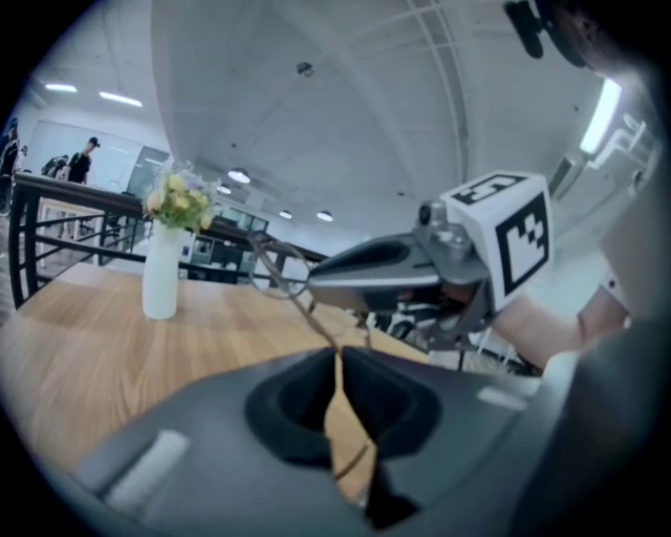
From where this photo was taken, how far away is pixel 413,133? 222.4 cm.
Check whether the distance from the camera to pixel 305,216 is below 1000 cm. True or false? True.
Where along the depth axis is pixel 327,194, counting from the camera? 505.8 cm.
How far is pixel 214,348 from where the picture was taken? 27.5 cm.
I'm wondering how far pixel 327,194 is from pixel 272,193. 228.2 cm.
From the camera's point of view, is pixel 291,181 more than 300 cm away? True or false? True.
